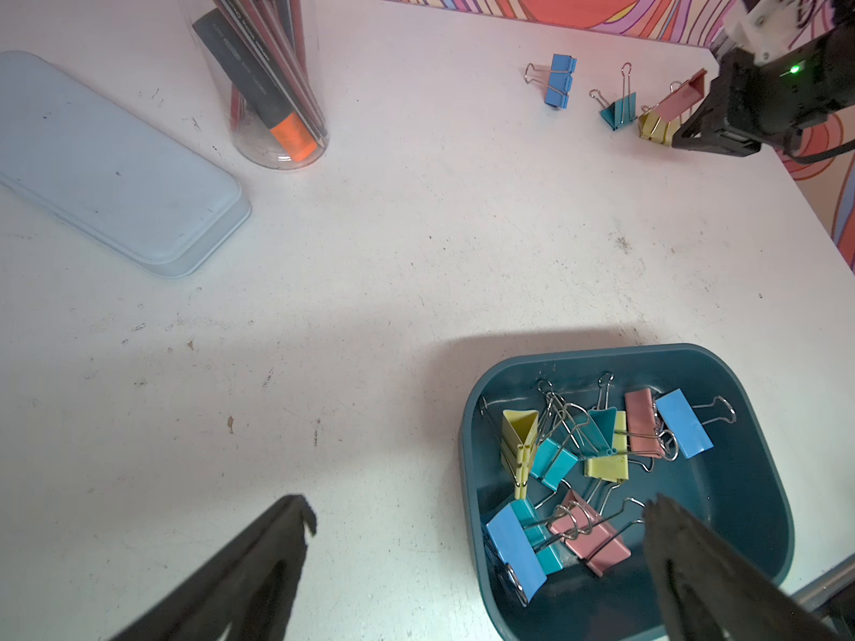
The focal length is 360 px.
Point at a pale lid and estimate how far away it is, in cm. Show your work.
Pixel: (96, 161)
Edges: (59, 217), (125, 109)
Size in the image = sqrt((125 - 59)^2 + (217 - 109)^2) = 127 px
True size ≈ 9.4 cm
Depth = focal length * true size / size in the image = 360 * 9.4 / 127 = 26.6 cm
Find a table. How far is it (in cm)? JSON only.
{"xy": [403, 249], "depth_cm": 33.5}
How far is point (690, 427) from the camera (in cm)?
31.3
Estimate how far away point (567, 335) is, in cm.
34.9
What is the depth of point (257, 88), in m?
0.28
